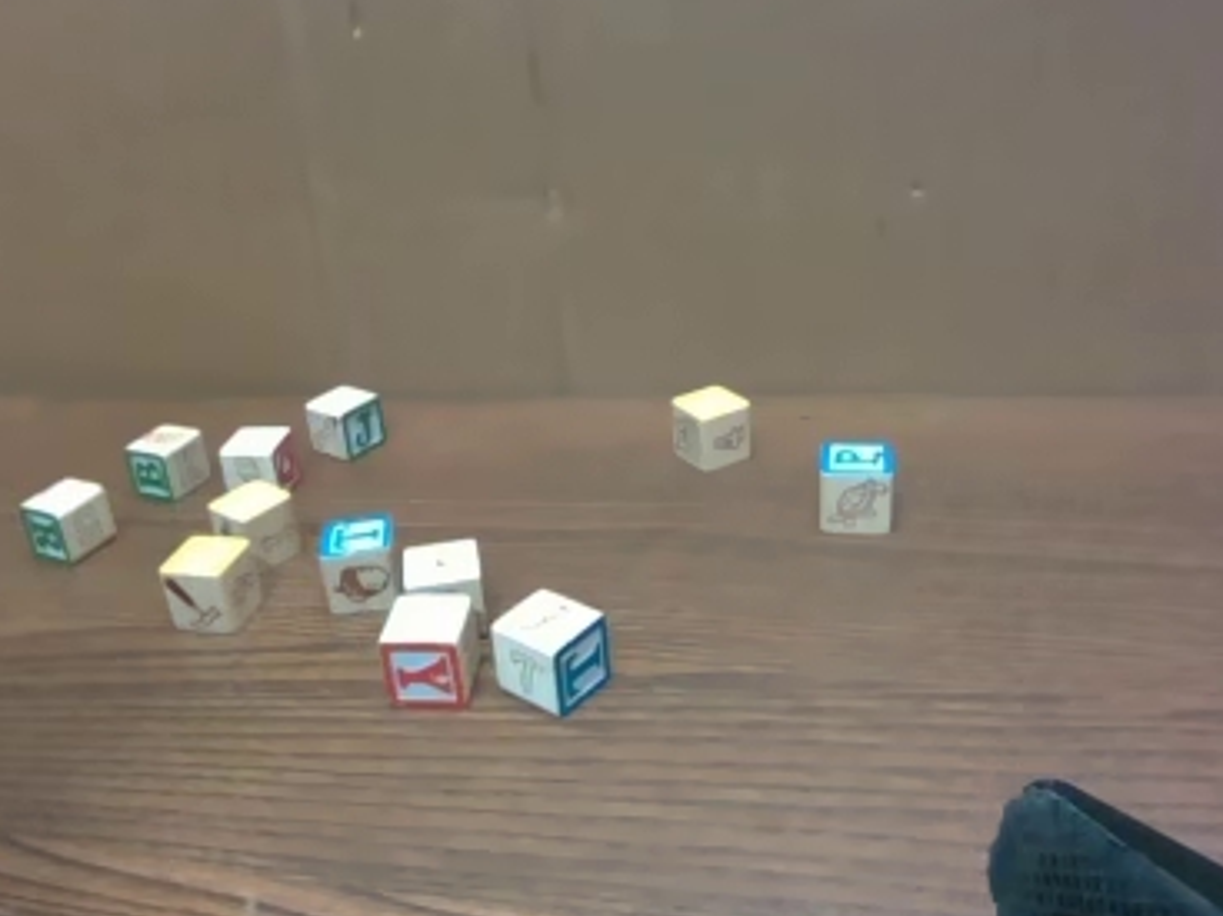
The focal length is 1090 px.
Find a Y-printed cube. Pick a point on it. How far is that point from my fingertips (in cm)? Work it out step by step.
Where the fingertips would meet: pixel (478, 832), depth ≈ 9.5 cm
Y-printed cube: pixel (551, 627), depth ≈ 38.7 cm
Ahead = object depth - fingertip depth = 38.7 - 9.5 = 29.2 cm
Right of the fingertips ≈ 2.6 cm
Down from the fingertips ≈ 3.4 cm
Distance = √(ahead² + right² + down²) = √(29.2² + 2.6² + 3.4²) = 29.5 cm
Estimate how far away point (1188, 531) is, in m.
0.442
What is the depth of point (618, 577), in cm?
46.6
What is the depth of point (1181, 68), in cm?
49.3
